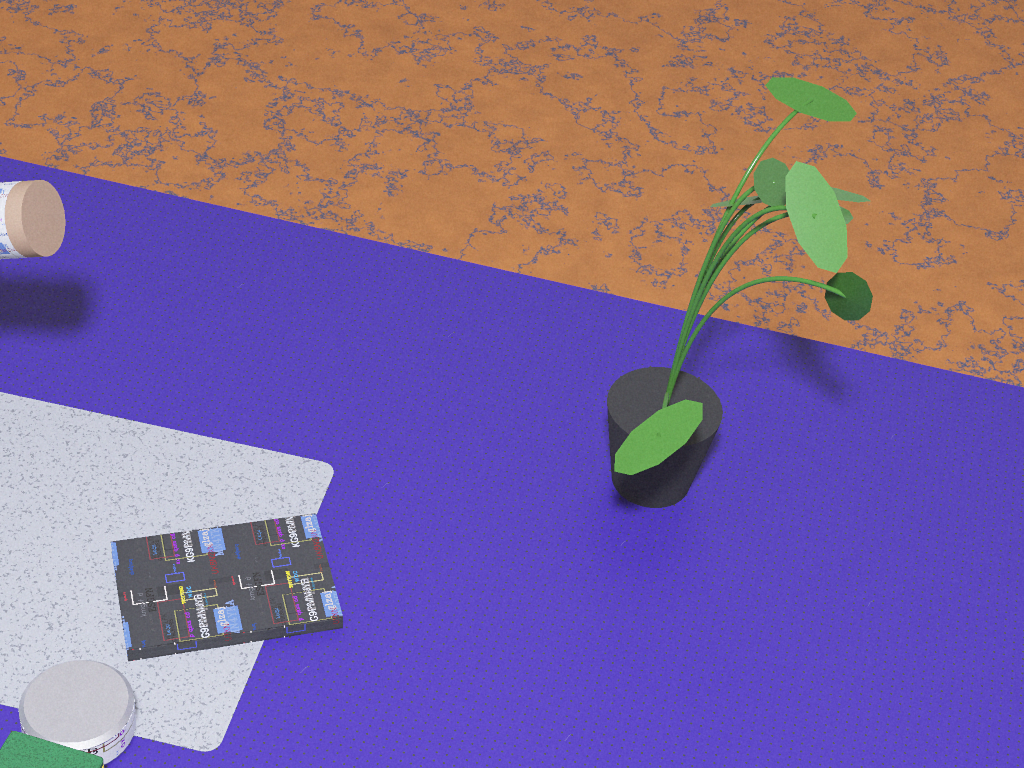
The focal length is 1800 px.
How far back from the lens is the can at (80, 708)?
1.35 m
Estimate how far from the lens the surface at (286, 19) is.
3.73 m
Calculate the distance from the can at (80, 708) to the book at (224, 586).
0.17 m
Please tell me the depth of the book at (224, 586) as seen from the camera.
1.48 m
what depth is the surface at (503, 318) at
1.78 m
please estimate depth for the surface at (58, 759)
1.31 m
